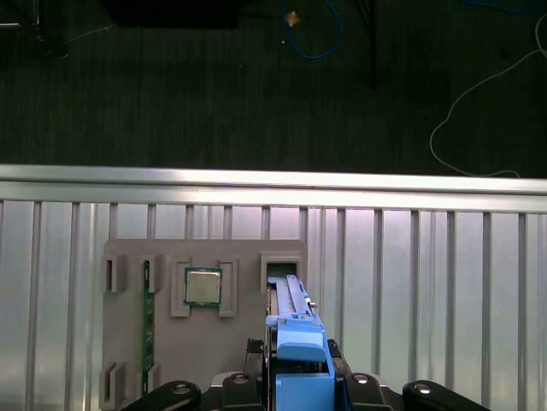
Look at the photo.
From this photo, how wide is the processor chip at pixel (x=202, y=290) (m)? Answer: ~0.033 m.
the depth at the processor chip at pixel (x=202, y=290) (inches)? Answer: ~13.0 in.
